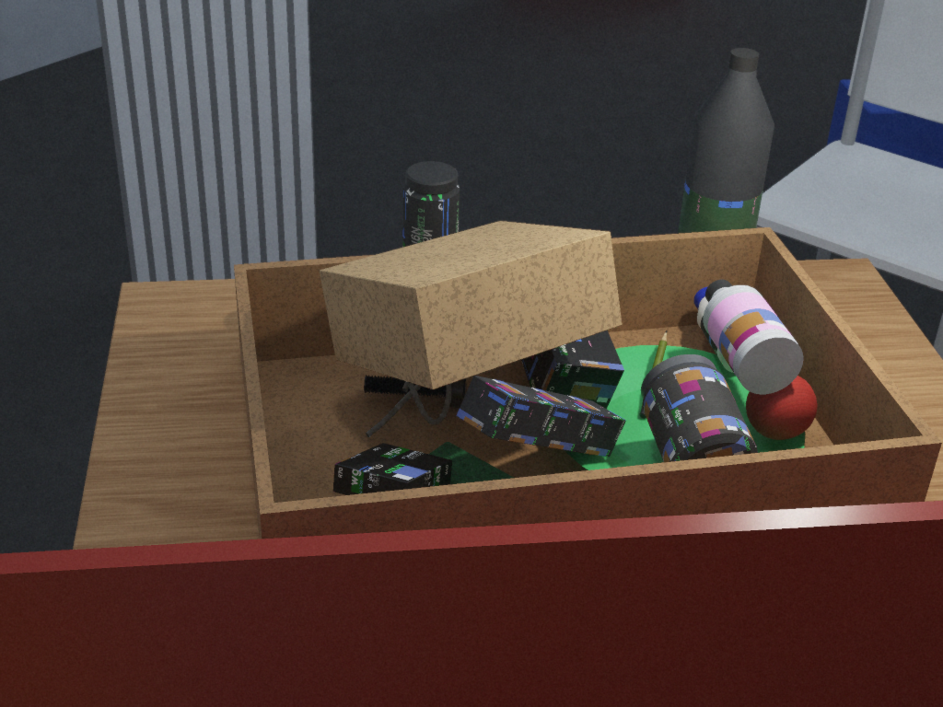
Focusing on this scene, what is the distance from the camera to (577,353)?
132.8cm

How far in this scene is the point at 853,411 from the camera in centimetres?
130.4

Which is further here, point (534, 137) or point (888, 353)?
point (534, 137)

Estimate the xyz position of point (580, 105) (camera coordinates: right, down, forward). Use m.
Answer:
(0.326, -0.741, 3.930)

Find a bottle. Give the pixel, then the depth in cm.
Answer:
(750, 338), 125.9 cm

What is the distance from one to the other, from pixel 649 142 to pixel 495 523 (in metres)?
2.764

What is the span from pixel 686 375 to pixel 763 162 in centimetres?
33.2

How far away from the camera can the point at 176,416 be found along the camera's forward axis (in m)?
1.358

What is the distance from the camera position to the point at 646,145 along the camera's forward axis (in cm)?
371.1

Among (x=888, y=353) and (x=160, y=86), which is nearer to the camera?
(x=888, y=353)

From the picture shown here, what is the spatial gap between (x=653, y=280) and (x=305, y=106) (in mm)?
1495

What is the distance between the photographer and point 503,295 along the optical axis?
3.873 feet

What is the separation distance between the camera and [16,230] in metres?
3.187

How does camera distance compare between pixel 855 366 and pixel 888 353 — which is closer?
pixel 855 366

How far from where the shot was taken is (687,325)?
1531mm

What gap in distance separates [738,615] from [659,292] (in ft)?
1.904

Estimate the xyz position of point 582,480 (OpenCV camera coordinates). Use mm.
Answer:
(93, 107, 1108)

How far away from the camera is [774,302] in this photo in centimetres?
146.6
